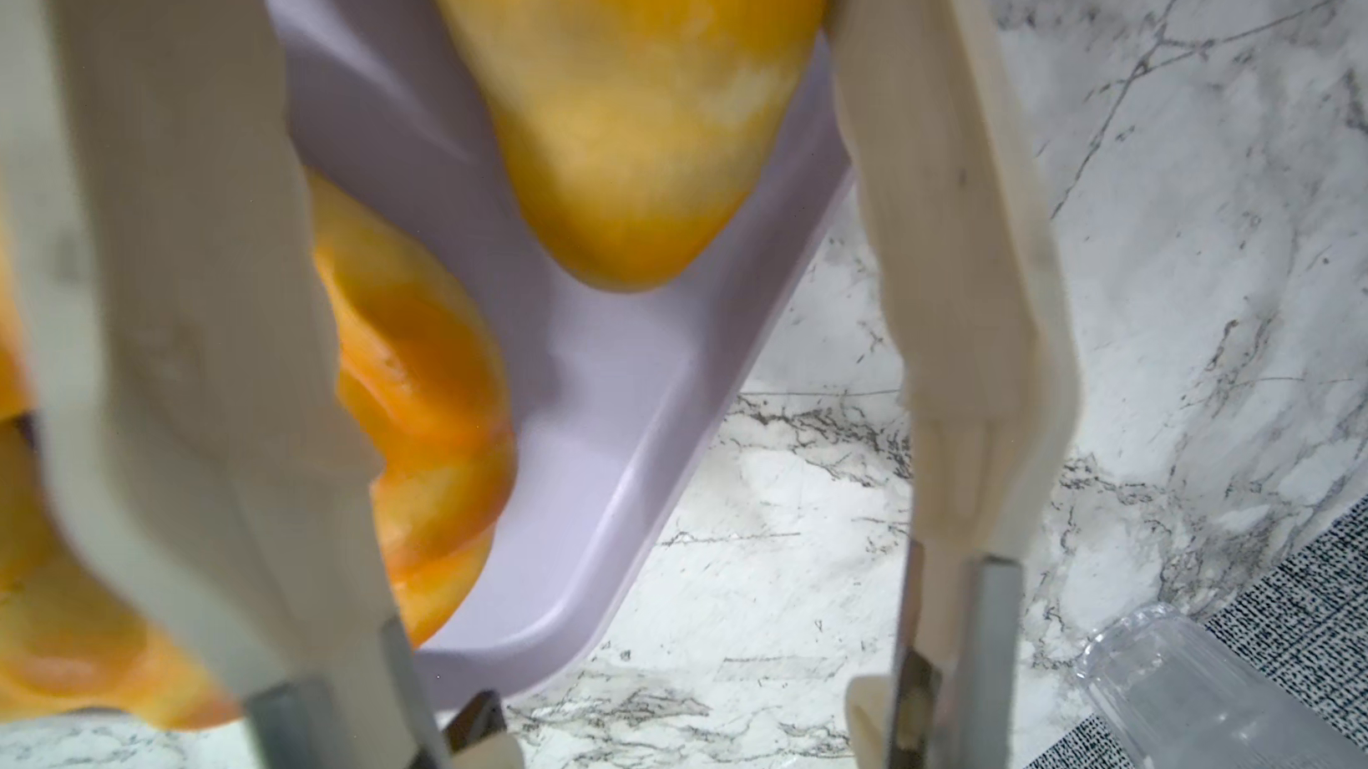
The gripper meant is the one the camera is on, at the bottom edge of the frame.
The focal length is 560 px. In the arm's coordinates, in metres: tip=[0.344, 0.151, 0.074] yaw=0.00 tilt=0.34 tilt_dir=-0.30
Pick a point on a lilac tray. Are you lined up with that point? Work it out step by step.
Lilac tray: pixel (630, 368)
Spot straight below the gripper: (637, 522)
Gap right in the picture ≈ 0.002 m
Gap up in the picture ≈ 0.035 m
Picture right, in the arm's axes = (cos(yaw), sin(yaw)) = (cos(0.00), sin(0.00)) = (1.000, 0.000)
Picture up, in the arm's axes = (-sin(yaw), cos(yaw)) = (0.000, 1.000)
Move = gap right × picture right + gap up × picture up = 0.002 × (1.000, 0.000) + 0.035 × (0.000, 1.000) = (0.002, 0.035) m
New position = tip + move = (0.344, 0.151) + (0.002, 0.035) = (0.346, 0.186) m
Length of the move = √(0.002² + 0.035²) = 0.035 m
Lined up (within 0.02 m)? 0.035 ≥ 0.02, so no
